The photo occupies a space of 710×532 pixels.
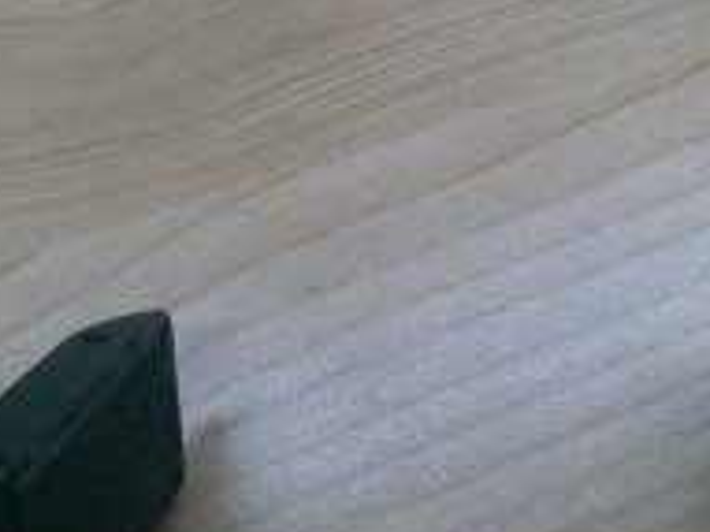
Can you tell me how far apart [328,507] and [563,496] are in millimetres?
38

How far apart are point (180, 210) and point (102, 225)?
0.048 ft

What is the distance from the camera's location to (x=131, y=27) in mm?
186

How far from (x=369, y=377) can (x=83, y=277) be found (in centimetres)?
5.6

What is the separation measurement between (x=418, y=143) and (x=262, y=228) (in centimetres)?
3.7

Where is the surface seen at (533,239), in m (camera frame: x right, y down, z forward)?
(0.034, -0.005, 0.154)

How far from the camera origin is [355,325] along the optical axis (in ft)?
0.474

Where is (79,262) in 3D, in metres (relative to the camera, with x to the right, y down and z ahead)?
(-0.050, 0.000, 0.152)

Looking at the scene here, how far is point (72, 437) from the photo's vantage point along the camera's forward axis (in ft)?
0.233

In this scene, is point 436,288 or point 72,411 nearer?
point 72,411

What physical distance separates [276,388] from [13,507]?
0.247 feet

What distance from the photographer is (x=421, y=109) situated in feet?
0.565

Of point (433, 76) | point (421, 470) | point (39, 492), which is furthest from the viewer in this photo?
point (433, 76)

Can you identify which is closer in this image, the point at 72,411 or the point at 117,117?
the point at 72,411

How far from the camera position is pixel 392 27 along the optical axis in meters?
0.186

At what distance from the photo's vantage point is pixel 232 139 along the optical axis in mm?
167

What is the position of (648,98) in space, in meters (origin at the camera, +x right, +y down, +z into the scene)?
(0.064, -0.036, 0.174)

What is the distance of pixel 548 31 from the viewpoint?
0.610 ft

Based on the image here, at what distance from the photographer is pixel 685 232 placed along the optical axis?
0.154 m

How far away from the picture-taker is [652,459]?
0.424ft

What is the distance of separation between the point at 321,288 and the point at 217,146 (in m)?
0.040

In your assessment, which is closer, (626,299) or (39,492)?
(39,492)

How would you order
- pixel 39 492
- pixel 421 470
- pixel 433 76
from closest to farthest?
pixel 39 492, pixel 421 470, pixel 433 76
